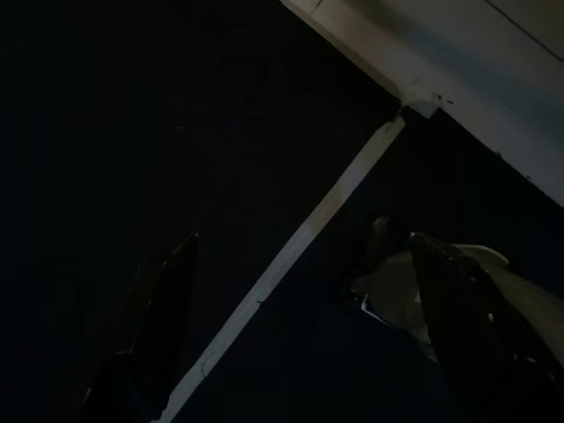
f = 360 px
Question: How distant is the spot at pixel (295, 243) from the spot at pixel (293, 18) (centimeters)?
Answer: 40.7 cm

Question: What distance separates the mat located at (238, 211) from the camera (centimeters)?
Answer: 67.9 cm

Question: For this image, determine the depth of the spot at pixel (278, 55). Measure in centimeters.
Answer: 64.5 cm

